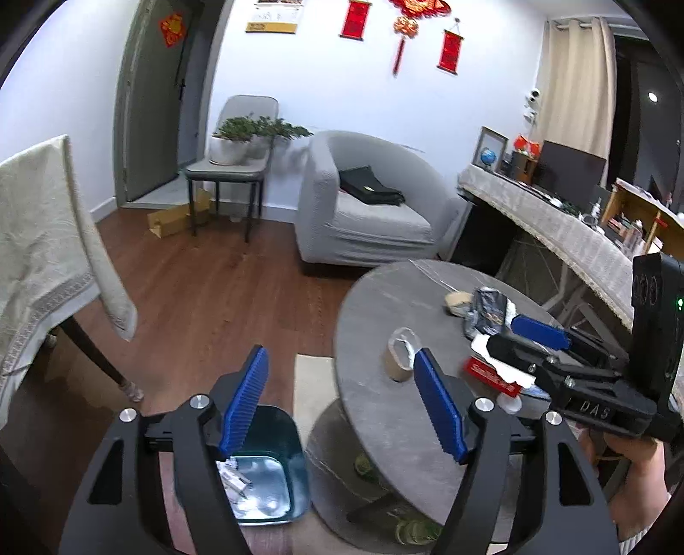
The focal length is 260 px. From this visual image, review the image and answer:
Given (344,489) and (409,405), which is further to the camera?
(344,489)

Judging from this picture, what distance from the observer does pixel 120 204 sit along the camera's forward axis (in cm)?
152.3

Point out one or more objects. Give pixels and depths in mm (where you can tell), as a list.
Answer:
- sideboard [556,226]: 823 mm
- teal bin [278,461]: 547 mm
- grey armchair [367,213]: 1089 mm
- cloth-covered table [39,240]
- round grey table [384,299]: 347 mm
- cardboard box [170,217]: 1359 mm

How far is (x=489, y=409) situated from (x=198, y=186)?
1.939m

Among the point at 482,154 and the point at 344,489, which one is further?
the point at 482,154

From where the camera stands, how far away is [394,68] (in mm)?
1155

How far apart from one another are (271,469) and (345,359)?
1.694 ft

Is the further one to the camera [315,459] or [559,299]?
[559,299]

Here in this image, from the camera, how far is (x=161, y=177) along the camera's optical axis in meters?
1.978

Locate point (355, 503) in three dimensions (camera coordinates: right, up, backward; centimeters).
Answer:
(3.3, -46.1, -40.3)

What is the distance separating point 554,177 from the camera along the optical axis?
115.7 cm

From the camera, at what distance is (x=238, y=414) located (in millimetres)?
71

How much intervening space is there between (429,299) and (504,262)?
5.279ft

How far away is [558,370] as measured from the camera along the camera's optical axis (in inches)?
4.00

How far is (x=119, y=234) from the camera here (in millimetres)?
1221

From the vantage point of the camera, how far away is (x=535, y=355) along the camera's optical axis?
0.399 feet

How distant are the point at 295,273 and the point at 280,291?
0.530 feet

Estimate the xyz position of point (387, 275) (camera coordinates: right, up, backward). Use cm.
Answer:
(7.3, 1.2, -39.7)
